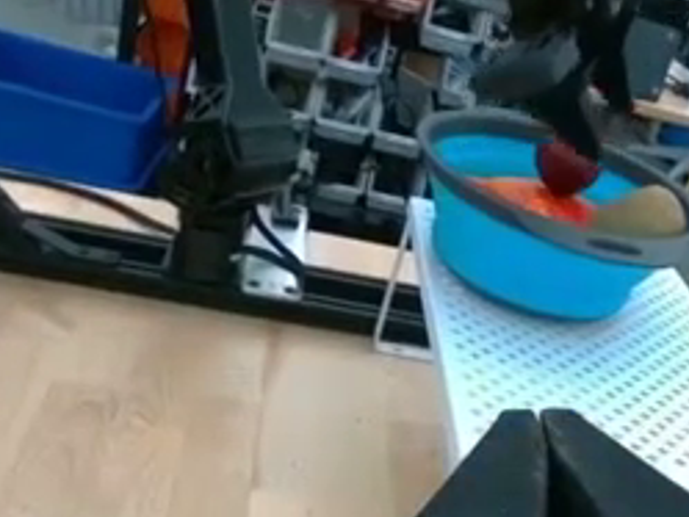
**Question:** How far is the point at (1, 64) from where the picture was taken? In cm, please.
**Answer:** about 244.5 centimetres

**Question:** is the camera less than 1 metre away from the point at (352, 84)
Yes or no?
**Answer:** no

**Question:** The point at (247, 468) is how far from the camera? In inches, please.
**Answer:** about 23.1 inches

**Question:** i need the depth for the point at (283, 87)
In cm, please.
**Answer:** about 225.1 centimetres

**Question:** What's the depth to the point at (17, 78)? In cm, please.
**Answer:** about 245.9 centimetres

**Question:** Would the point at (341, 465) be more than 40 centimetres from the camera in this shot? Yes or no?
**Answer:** yes

